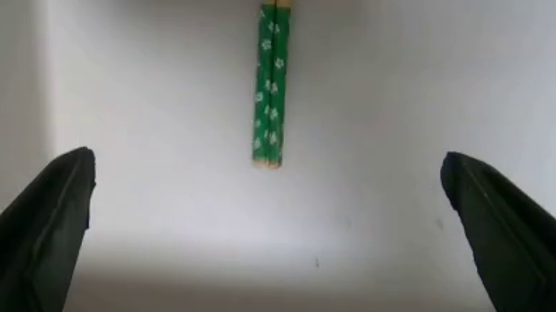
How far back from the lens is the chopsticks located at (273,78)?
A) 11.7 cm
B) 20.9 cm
B) 20.9 cm
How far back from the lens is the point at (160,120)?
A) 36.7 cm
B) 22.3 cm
B) 22.3 cm
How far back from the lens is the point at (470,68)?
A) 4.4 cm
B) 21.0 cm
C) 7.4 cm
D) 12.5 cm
B) 21.0 cm
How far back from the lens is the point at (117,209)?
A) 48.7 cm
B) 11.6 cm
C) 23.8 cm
C) 23.8 cm
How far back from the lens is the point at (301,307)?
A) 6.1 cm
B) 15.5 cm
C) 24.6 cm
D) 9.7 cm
C) 24.6 cm
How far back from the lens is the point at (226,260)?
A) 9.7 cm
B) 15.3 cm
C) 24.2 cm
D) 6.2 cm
C) 24.2 cm
